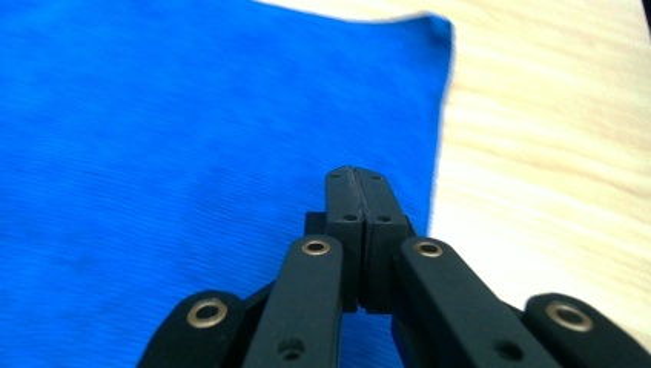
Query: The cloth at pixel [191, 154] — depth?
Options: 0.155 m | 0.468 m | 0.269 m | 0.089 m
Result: 0.155 m
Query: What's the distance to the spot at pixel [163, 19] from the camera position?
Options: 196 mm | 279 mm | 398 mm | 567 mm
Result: 196 mm
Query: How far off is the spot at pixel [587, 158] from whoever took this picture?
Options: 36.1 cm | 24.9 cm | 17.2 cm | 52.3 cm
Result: 17.2 cm
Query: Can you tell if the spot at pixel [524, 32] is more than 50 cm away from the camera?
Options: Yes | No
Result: No
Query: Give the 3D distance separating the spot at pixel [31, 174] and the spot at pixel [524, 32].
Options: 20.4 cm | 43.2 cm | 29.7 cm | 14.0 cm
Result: 29.7 cm
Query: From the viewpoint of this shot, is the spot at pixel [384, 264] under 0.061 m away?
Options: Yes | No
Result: No
